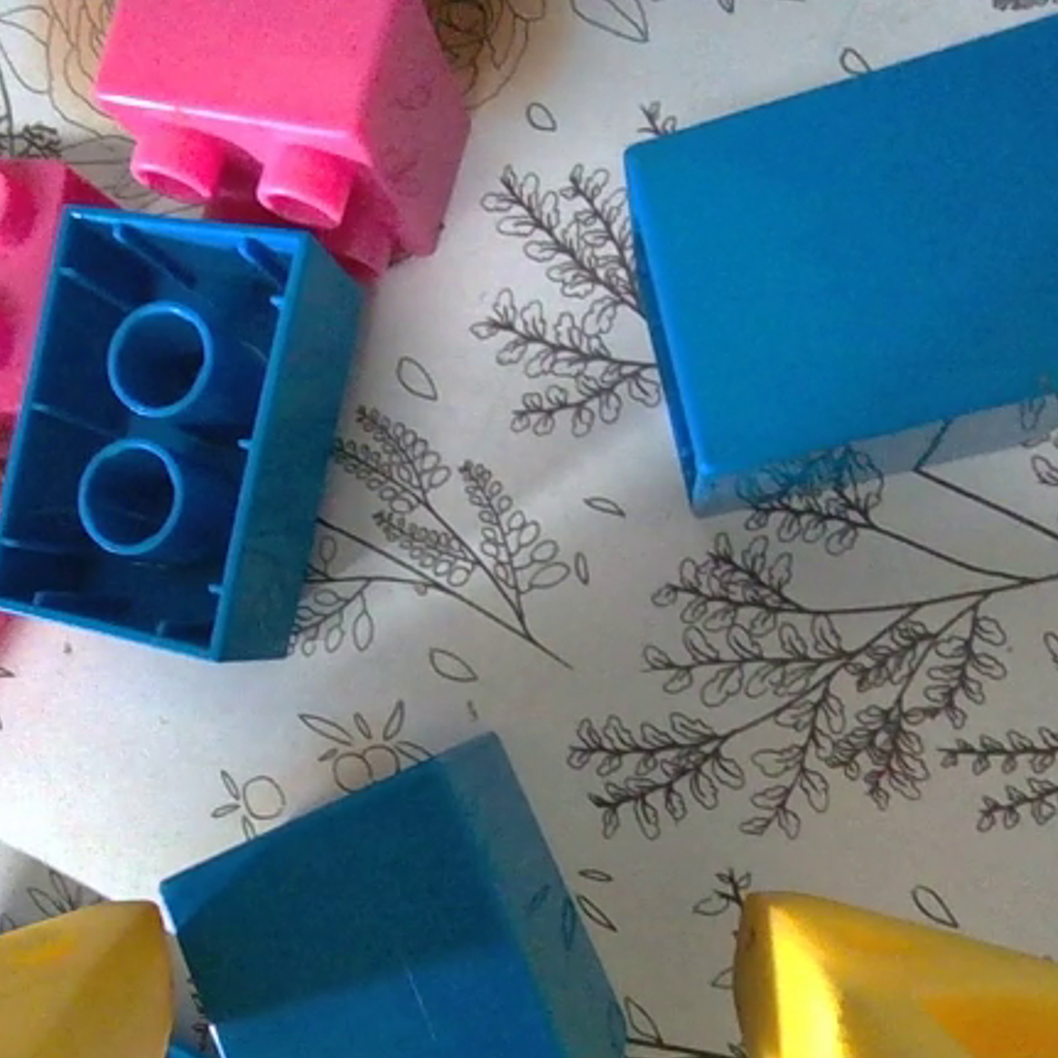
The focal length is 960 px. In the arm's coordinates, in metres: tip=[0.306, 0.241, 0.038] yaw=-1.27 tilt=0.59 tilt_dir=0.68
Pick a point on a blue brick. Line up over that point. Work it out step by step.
Blue brick: at (398, 963)
Spot straight below the gripper: (453, 946)
Gap right in the picture ≈ -0.004 m
Gap up in the picture ≈ 0.001 m
Picture right, in the arm's axes = (cos(yaw), sin(yaw)) = (cos(-1.27), sin(-1.27)) = (0.296, -0.955)
Picture up, in the arm's axes = (-sin(yaw), cos(yaw)) = (0.955, 0.296)
Move = gap right × picture right + gap up × picture up = -0.004 × (0.296, -0.955) + 0.001 × (0.955, 0.296) = (0.000, 0.004) m
Target = tip + move = (0.306, 0.241) + (0.000, 0.004) = (0.306, 0.245) m
Length of the move = √(0.000² + 0.004²) = 0.004 m
Lined up already (within 0.02 m)? 0.004 < 0.02, so yes
